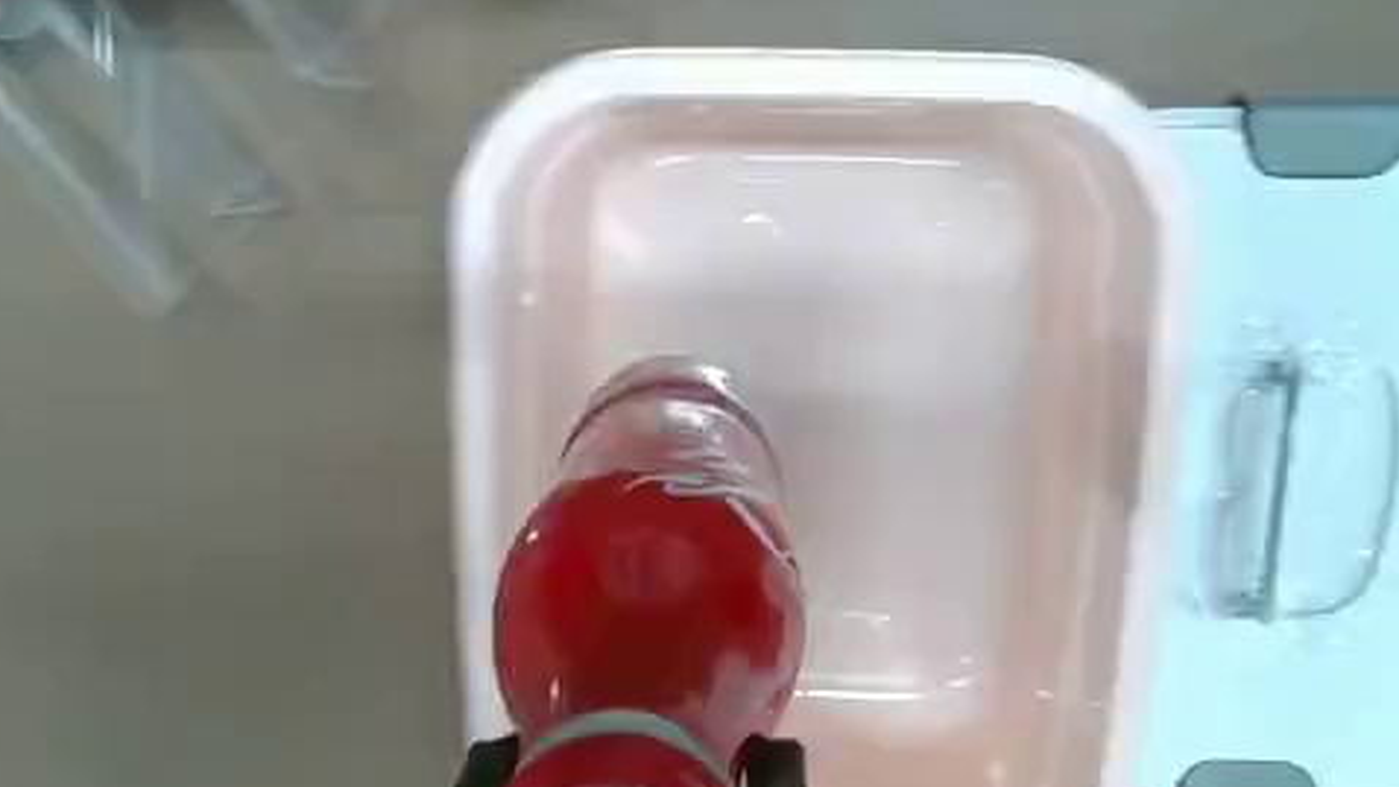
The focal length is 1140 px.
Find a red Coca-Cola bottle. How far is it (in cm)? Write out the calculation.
Pixel: (648, 604)
Edges: (505, 693), (780, 708)
Apparent size = √((780 - 505)² + (708 - 693)²) = 275 px
True size ≈ 4.2 cm
Depth = focal length × true size / apparent size = 1140 × 4.2 / 275 = 17.4 cm
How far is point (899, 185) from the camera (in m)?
0.491
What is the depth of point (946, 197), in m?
0.490
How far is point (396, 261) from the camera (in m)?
0.513
